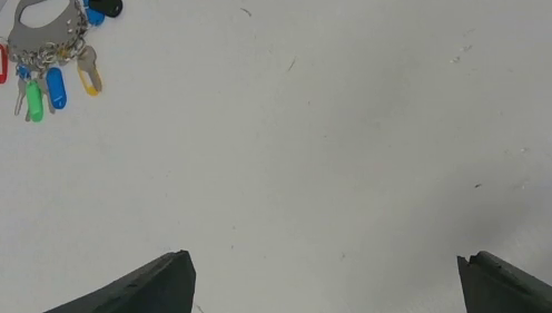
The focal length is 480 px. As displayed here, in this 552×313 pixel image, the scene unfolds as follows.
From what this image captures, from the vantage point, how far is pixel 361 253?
34.9cm

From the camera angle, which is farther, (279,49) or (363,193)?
(279,49)

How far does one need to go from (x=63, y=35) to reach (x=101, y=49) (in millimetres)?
64

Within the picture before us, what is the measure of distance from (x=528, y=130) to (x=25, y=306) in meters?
0.594

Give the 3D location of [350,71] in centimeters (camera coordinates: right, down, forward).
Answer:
(5.6, -6.3, 36.5)

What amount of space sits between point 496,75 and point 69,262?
1.582ft

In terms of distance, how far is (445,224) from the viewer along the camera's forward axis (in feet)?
1.028

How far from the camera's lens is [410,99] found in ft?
1.101

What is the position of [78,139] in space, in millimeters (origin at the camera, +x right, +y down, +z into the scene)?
(-215, -17, 558)

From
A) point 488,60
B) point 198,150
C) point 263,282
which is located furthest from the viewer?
point 198,150

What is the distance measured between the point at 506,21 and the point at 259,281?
0.269m

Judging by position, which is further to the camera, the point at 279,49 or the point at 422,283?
the point at 279,49

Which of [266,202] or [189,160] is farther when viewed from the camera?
[189,160]

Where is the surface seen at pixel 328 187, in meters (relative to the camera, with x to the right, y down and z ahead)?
(0.041, 0.024, 0.368)

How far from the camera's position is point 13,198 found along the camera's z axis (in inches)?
24.70

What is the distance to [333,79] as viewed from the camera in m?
0.373

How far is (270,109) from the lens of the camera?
405 mm

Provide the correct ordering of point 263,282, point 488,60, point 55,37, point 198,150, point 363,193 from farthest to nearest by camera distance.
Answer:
point 55,37 > point 198,150 > point 263,282 > point 363,193 > point 488,60

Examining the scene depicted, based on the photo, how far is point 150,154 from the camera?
48.7cm

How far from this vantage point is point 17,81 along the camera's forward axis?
2.076 feet

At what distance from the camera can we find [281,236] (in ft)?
1.285

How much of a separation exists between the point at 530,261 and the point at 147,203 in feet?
1.151

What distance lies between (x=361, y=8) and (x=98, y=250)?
367mm
